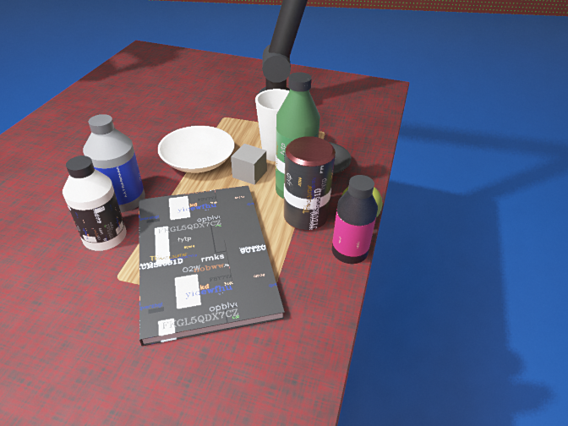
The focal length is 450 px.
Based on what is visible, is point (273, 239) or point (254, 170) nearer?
point (273, 239)

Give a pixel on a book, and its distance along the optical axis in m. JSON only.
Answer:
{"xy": [203, 265], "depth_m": 0.574}

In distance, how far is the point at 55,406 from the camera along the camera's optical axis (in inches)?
17.81

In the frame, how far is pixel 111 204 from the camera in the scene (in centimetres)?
58.0

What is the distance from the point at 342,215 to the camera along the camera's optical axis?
1.820 ft

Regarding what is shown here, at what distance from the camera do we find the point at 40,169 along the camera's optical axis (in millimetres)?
738

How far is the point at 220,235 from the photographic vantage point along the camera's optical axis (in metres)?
0.615

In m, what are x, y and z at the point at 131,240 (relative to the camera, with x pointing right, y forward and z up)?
(-0.212, 0.624, -0.038)

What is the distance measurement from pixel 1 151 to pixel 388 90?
75.6cm

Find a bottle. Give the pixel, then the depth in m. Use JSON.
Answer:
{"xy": [93, 204], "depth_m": 0.557}

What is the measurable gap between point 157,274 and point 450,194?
143.4 centimetres

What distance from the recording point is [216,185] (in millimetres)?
717

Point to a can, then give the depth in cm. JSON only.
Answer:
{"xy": [308, 182], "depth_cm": 58.1}

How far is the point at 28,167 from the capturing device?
74.1 centimetres

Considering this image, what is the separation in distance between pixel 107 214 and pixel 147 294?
12.2 cm

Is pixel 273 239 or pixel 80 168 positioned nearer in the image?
pixel 80 168

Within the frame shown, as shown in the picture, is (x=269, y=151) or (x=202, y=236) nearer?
(x=202, y=236)

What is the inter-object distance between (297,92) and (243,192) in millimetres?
179

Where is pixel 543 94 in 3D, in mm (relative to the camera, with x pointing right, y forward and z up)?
(1384, 2372, 632)

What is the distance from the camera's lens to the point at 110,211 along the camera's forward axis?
1.907 feet
